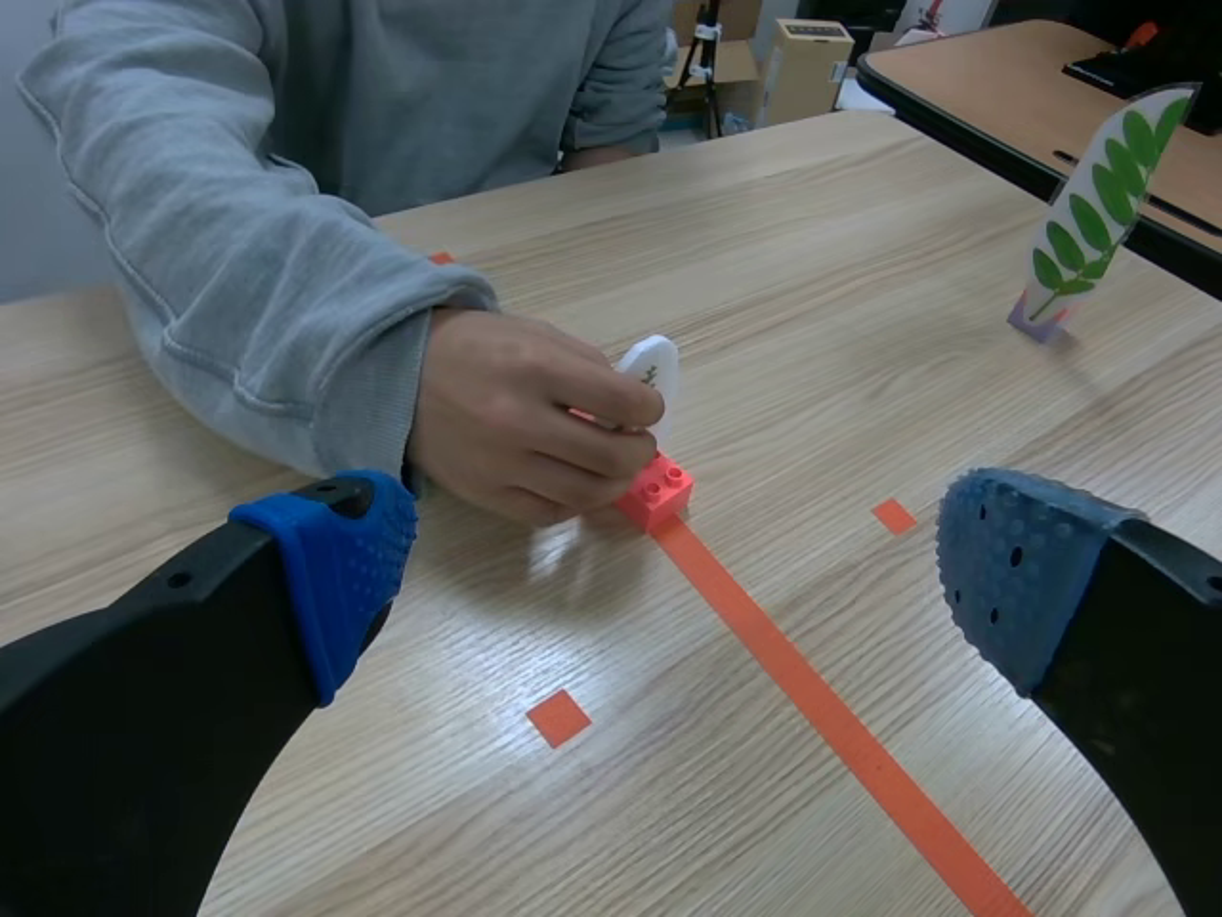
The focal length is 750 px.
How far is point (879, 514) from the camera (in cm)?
41.3
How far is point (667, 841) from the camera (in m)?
0.296
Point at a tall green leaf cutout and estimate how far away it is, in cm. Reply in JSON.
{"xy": [1098, 203], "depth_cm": 47.1}
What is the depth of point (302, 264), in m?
0.329
